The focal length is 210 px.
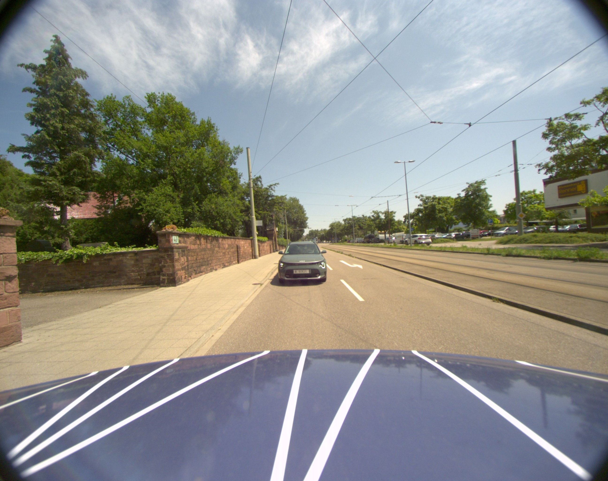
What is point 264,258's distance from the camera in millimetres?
22029

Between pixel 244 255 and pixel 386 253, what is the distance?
13.5 metres

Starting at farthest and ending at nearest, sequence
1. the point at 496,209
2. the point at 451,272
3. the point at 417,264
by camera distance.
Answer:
the point at 496,209 → the point at 417,264 → the point at 451,272

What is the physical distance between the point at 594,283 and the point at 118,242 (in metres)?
32.3

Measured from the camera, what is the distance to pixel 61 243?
917cm

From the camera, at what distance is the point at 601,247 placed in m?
14.1

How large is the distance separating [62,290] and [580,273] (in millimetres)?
18793

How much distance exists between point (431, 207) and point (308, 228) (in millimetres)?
36993

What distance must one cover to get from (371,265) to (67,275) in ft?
47.9

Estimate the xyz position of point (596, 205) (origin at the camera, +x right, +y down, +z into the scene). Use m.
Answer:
(25.35, -3.27, 18.59)

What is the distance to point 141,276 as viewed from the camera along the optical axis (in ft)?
27.1

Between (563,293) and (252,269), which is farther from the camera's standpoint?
(252,269)

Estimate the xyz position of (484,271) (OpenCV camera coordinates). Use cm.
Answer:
(746, 119, 887)

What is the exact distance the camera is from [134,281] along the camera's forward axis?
27.1 ft

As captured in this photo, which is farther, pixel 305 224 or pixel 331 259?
pixel 305 224

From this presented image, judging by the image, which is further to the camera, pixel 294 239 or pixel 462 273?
pixel 294 239

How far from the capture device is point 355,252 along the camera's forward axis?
26.3 metres

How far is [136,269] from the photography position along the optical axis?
8.23m

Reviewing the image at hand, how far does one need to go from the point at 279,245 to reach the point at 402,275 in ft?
104

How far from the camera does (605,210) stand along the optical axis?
2166 cm

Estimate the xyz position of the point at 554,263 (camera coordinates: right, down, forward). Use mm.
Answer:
(10762, 905, 9203)

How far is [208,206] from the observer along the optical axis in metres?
24.0

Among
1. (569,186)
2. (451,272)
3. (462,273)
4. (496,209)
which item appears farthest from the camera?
(496,209)
